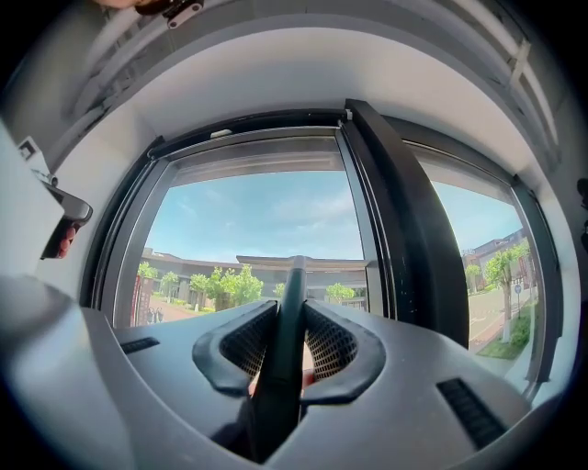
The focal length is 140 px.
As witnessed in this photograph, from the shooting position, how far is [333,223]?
0.308 metres

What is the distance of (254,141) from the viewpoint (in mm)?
477

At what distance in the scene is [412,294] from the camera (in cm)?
14.6

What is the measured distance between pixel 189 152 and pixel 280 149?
431mm

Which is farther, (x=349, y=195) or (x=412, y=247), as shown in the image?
(x=349, y=195)

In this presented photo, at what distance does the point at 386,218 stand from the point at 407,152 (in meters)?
0.177

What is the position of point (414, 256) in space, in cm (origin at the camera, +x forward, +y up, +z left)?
(15.9, -3.4, -17.7)

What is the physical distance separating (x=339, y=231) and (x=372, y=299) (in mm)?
153

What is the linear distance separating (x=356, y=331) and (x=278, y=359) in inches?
1.95

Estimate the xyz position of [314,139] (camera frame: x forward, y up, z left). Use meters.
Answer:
(0.448, 0.339, -0.085)

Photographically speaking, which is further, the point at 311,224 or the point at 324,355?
the point at 311,224

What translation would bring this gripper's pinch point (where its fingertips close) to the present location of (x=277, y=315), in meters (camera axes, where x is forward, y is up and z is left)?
(-0.008, -0.012, 0.004)

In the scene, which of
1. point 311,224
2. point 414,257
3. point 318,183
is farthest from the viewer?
point 318,183

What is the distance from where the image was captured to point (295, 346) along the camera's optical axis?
76 mm

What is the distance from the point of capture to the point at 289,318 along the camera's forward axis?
96 millimetres

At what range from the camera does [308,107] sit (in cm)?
42.5

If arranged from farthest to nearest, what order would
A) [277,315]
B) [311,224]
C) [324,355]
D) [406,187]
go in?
[311,224] → [406,187] → [277,315] → [324,355]

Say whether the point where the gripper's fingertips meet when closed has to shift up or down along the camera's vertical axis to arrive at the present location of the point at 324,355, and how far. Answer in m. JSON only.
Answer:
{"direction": "down", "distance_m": 0.029}

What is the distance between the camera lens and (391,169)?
8.46 inches

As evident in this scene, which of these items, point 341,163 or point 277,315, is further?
point 341,163

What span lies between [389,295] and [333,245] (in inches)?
5.71

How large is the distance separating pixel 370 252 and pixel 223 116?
70.6 cm

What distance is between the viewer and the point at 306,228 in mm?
312

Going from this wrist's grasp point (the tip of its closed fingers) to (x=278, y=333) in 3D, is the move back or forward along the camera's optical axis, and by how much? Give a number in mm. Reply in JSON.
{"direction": "back", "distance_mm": 21}

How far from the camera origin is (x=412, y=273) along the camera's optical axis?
15.7 cm

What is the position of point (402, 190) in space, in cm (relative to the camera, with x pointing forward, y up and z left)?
(19.2, 7.2, -18.9)

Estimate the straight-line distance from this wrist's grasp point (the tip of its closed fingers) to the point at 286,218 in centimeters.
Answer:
23.9
